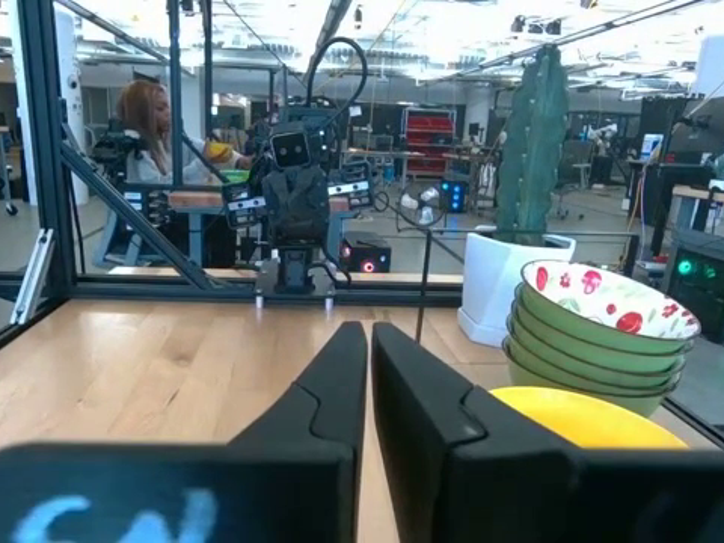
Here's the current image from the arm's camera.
**Okay, pixel (540, 264) versus pixel (674, 91): which one's closer to the camera?**
Pixel (540, 264)

**I'd like the distance from the camera to pixel (659, 207).**
384 cm

**I'm trying to figure out how much farther back pixel (432, 38) is than pixel (76, 411). Any idea?**
411 cm

**From this vantage point, how far off is pixel (263, 73)?**
431 cm

